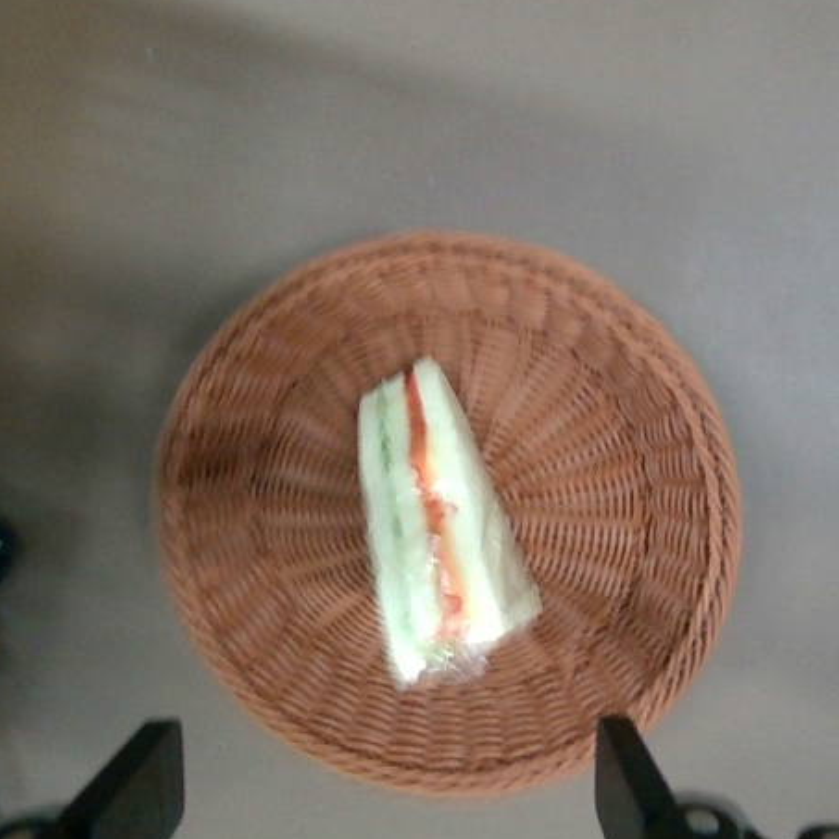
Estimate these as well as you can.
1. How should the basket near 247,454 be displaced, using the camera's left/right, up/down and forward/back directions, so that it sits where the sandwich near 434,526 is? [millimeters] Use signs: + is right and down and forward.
108, 30, -81
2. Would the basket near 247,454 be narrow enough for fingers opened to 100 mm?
No.
